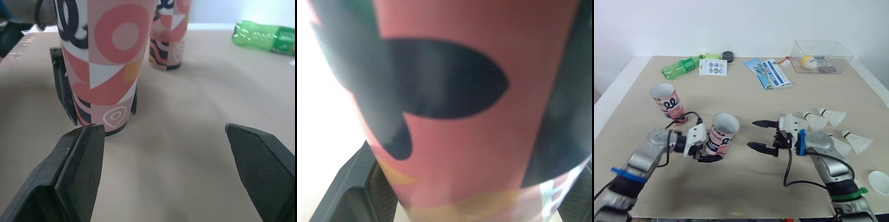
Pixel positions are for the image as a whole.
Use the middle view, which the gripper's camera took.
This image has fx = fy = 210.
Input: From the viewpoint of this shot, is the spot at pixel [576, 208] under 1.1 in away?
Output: No
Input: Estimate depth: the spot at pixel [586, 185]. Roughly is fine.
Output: 0.06 m
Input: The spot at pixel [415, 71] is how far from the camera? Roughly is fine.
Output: 0.04 m
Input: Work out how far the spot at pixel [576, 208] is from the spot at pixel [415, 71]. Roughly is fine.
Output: 0.06 m
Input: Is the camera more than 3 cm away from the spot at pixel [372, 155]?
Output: Yes
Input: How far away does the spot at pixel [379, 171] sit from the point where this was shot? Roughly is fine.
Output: 0.06 m
